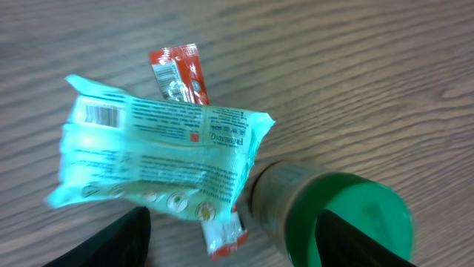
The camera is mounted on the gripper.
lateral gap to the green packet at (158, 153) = left: 4.6 cm
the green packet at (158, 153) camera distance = 14.5 cm
